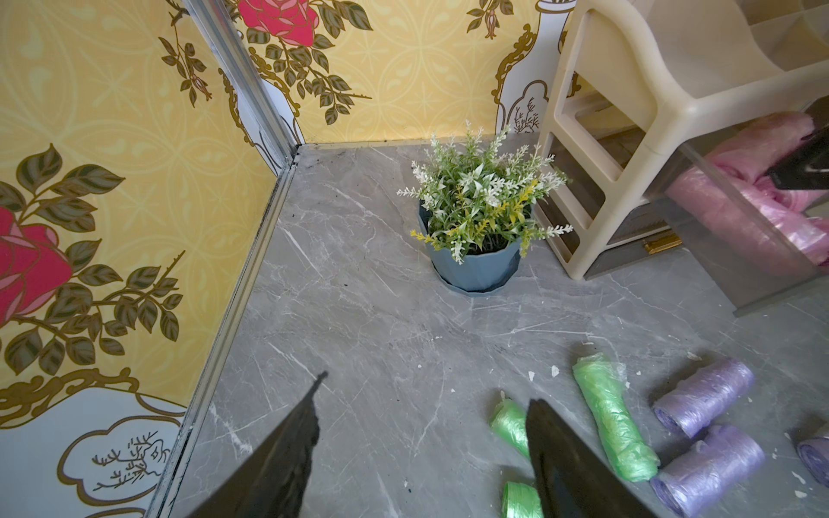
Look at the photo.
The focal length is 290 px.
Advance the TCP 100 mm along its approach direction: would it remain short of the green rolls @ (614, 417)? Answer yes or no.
Yes

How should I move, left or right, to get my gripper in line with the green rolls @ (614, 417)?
Right

